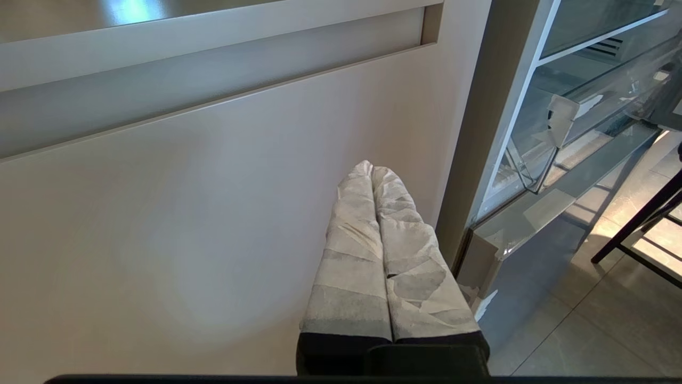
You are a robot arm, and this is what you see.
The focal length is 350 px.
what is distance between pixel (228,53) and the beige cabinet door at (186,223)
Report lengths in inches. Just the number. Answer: 4.6
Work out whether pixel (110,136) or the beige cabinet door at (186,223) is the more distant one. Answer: beige cabinet door at (186,223)
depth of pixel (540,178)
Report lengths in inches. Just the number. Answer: 22.6
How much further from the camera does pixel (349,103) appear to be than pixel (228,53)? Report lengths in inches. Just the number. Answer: 2.5
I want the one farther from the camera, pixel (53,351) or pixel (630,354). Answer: pixel (630,354)
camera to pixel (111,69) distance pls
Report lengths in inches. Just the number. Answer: 6.8
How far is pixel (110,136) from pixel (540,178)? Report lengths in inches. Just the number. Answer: 23.5
